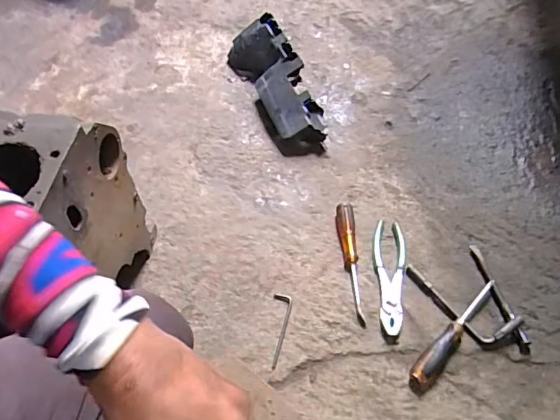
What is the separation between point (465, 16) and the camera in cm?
117.6

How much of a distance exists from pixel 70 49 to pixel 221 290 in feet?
2.56

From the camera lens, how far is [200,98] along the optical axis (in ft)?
3.33

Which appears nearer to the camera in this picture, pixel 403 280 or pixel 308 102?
pixel 403 280

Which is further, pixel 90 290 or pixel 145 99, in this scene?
pixel 145 99

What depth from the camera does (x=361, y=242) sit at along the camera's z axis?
0.81 meters

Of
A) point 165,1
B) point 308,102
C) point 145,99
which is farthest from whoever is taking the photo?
point 165,1

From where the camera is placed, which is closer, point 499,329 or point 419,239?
point 499,329

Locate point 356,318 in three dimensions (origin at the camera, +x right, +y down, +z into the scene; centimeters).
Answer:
(11.8, 16.7, 73.6)

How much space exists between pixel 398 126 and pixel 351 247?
1.030 feet

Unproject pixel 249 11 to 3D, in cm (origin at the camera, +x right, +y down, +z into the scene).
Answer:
(-7.6, -48.6, 116.1)

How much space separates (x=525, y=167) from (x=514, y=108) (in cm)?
15.5

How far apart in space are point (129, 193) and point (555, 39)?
1.02 meters

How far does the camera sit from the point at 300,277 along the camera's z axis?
2.509 feet

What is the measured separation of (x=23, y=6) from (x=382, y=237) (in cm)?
116.5

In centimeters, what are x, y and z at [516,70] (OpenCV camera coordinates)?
(51.4, -30.5, 105.5)

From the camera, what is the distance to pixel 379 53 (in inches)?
42.92

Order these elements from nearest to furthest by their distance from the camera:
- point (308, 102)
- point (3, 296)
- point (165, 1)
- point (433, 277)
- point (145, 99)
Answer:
1. point (3, 296)
2. point (433, 277)
3. point (308, 102)
4. point (145, 99)
5. point (165, 1)

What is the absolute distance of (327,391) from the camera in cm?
67.9

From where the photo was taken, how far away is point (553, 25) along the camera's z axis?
113.1 cm

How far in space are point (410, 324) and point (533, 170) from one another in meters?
0.41

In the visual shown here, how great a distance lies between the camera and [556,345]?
0.71m

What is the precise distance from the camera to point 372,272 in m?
0.77
